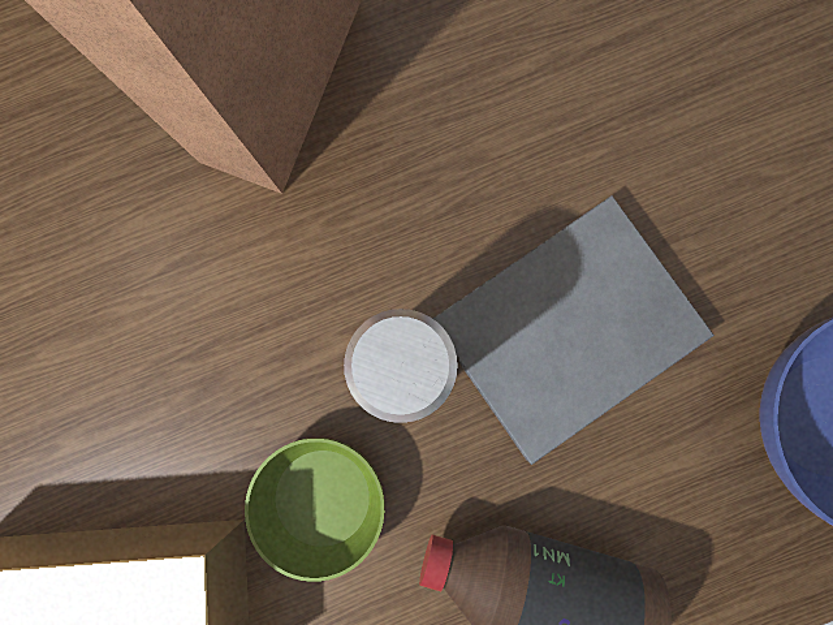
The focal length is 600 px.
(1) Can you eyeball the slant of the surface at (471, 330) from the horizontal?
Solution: about 0 deg
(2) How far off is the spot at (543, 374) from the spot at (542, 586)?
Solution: about 5 inches
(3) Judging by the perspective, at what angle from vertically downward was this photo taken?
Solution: about 5 deg
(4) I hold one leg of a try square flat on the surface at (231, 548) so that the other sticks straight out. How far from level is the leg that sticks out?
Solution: about 0 deg
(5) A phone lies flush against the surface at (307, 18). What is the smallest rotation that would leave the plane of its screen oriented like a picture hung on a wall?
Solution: about 0 deg
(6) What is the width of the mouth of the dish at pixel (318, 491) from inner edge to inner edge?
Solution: about 3 inches
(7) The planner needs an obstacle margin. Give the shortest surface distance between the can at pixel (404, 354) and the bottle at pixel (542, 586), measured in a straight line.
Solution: about 3 inches
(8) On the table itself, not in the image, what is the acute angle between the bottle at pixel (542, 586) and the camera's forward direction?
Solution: about 74 deg
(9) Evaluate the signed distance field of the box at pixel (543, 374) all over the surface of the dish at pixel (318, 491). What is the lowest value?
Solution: about 3 inches
